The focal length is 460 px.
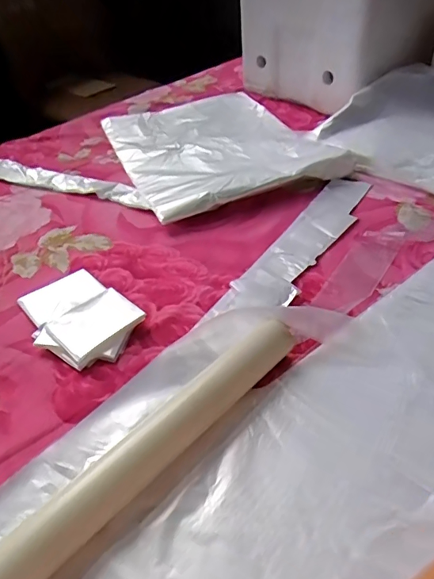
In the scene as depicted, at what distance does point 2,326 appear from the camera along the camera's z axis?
0.49 metres

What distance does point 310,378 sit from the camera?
0.43m

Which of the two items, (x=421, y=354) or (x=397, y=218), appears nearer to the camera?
(x=421, y=354)

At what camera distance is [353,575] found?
31.1 centimetres

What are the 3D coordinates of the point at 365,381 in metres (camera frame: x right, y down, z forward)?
(0.135, 0.083, 0.423)

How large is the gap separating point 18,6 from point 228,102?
0.98 meters

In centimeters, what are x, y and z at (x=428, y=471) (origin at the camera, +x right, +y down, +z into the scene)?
(16.6, 14.2, 36.3)

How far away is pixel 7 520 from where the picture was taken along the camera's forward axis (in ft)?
1.14

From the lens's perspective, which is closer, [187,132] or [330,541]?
[330,541]

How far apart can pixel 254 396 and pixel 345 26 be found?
64.4cm

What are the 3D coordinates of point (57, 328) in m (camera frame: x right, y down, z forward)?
(-0.161, 0.039, 0.467)

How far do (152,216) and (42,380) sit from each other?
0.28 meters

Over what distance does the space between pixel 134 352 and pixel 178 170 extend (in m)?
0.35

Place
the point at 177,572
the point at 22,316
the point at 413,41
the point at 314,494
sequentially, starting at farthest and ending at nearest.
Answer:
the point at 413,41 > the point at 22,316 > the point at 314,494 > the point at 177,572

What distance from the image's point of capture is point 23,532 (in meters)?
0.32

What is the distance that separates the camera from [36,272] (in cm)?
56.8

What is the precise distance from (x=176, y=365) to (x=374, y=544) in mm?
216

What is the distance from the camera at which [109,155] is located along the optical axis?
78.3 cm

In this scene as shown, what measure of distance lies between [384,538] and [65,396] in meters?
0.29

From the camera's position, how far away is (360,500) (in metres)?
0.35

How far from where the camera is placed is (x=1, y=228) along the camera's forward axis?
0.64m

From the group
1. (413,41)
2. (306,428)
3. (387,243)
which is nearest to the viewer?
(306,428)

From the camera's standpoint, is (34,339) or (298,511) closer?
(298,511)
